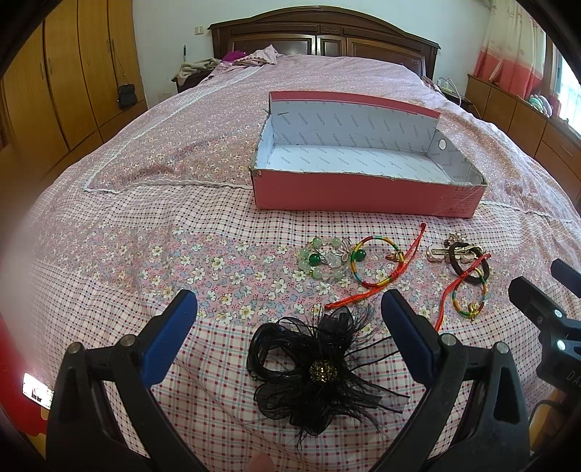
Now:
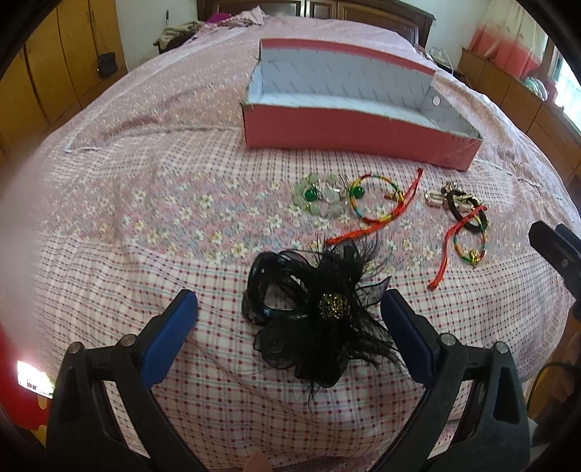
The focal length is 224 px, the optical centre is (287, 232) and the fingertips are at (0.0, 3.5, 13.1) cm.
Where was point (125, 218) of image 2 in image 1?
[143, 272]
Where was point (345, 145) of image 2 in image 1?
[350, 206]
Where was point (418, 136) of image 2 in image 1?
[421, 192]
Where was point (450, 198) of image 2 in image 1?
[452, 251]
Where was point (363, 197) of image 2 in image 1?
[365, 260]
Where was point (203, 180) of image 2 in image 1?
[215, 242]
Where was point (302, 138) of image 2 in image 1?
[308, 201]
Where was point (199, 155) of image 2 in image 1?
[211, 215]
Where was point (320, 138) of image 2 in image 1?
[325, 201]
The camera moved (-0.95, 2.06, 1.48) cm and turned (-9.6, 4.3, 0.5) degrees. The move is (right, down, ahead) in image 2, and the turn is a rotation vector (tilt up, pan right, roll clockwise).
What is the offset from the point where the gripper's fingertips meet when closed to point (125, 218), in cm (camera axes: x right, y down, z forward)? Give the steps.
Match in image 1: (143, 272)
Lens distortion: too large to triangulate
Depth by eye ≈ 14.5 cm
Right of the camera ≈ -12.9 cm
Down from the camera ≈ -1.1 cm
From the fingertips = (right, down, depth) - fingertips = (-12.9, -1.1, 14.5) - (0.0, 3.5, 13.1) = (-12.9, -4.6, 1.4) cm
Would the fingertips close on that exact spot? no
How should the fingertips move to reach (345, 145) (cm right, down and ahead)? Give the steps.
Match in image 1: (350, 206)
Lens distortion: too large to triangulate
Depth by eye ≈ 19.4 cm
Right of the camera ≈ 5.5 cm
Down from the camera ≈ -8.2 cm
From the fingertips = (right, down, depth) - fingertips = (5.5, -8.2, 19.4) - (0.0, 3.5, 13.1) = (5.5, -11.7, 6.3) cm
Would the fingertips close on that exact spot? no
